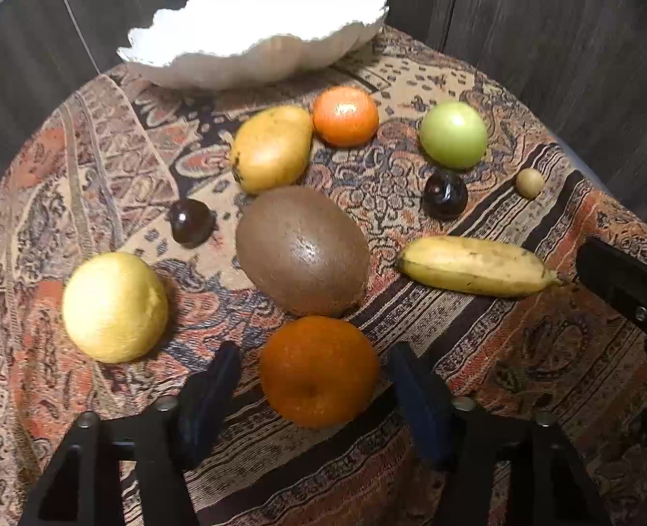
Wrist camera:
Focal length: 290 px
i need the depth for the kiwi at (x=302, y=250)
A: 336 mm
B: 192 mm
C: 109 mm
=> C
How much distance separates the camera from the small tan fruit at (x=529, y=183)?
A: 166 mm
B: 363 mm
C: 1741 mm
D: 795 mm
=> A
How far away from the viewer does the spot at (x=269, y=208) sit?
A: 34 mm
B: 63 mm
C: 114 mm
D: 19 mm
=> C
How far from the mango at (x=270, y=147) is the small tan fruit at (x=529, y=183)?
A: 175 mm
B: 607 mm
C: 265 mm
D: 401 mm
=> A
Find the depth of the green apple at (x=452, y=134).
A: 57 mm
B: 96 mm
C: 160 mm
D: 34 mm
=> C
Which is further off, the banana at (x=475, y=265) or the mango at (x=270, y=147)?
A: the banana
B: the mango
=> B
